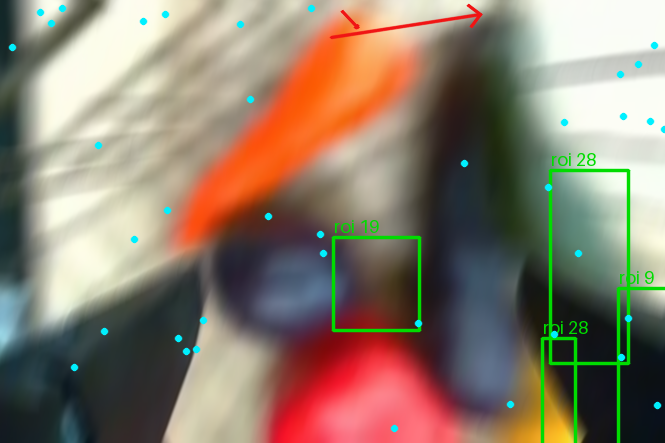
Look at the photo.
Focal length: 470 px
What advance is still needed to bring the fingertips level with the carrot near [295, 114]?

Still 0.090 m.

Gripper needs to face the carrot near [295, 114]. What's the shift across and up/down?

Move 0.020 m to the left and 0.023 m up.

